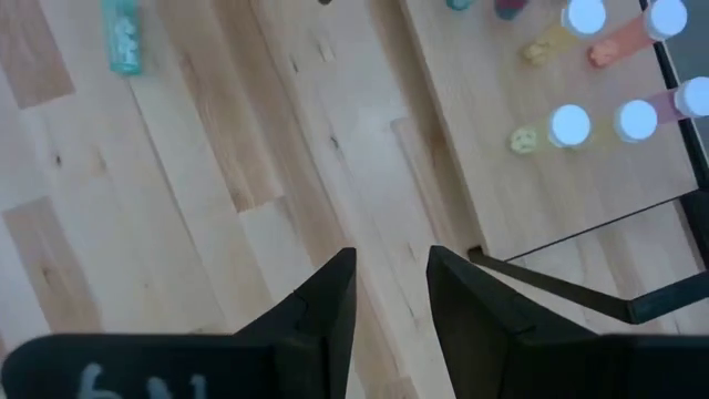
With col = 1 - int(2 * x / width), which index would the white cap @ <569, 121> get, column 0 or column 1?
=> Column 0
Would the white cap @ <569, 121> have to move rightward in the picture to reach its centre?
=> No
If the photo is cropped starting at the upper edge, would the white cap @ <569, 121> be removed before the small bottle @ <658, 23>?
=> No
